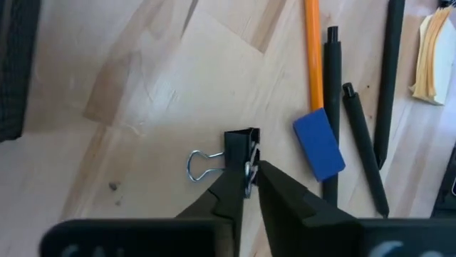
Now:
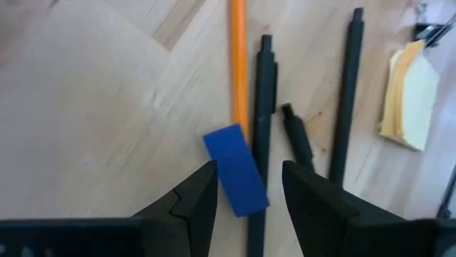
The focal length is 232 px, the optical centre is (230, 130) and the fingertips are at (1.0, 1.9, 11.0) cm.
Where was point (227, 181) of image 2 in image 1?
[311, 154]
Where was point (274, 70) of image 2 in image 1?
[340, 57]
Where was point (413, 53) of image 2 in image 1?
[444, 18]
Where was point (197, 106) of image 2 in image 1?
[285, 97]
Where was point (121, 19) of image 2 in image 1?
[229, 33]
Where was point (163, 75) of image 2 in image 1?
[260, 75]
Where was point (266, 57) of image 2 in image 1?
[334, 47]
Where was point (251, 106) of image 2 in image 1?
[322, 89]
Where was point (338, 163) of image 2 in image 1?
[384, 127]
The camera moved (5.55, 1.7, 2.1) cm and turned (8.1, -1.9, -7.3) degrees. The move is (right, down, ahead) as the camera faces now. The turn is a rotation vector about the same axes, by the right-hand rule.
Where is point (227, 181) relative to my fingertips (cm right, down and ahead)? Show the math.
Match in image 1: (311, 154)
Lens distortion: small
Without the rotation = (311, 154) rotated by (-8.1, 1.9, 7.3) degrees = (316, 199)
Parallax in x = 316 - 227 = 89 px
Pixels from centre = 316 - 230 = 86 px
Depth = (focal length · move right - pixels from centre · move ahead) / parallax = (232 · 5.55 - 86 · 2.1) / 89 = (1287.6 - 180.6) / 89 = 1107 / 89 = 12.4 cm
Right of the camera = (x - centre x) · depth / focal length = (227 - 230) · 12.4 / 232 = -0.2 cm
Down from the camera = (y - centre y) · depth / focal length = (181 - 130) · 12.4 / 232 = 2.7 cm
From the fingertips = (right, down, depth) - fingertips = (-0.2, 2.7, 12.4) - (1.0, 1.9, 11.0) = (-1.2, 0.8, 1.4) cm
If I closed now, would that point be between the fingertips? maybe
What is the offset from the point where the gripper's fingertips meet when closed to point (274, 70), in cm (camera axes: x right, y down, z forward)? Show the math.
Match in image 1: (340, 57)
Lens distortion: small
Without the rotation = (340, 57) rotated by (-8.1, 1.9, 7.3) degrees = (352, 105)
Parallax in x = 352 - 274 = 78 px
Pixels from centre = 352 - 230 = 122 px
Depth = (focal length · move right - pixels from centre · move ahead) / parallax = (232 · 5.55 - 122 · 2.1) / 78 = (1287.6 - 256.2) / 78 = 1031.4 / 78 = 13.2 cm
Right of the camera = (x - centre x) · depth / focal length = (274 - 230) · 13.2 / 232 = 2.5 cm
Down from the camera = (y - centre y) · depth / focal length = (70 - 130) · 13.2 / 232 = -3.4 cm
From the fingertips = (right, down, depth) - fingertips = (2.5, -3.4, 13.2) - (1.0, 1.9, 11.0) = (1.5, -5.3, 2.2) cm
If I closed now, would that point be between the fingertips? no
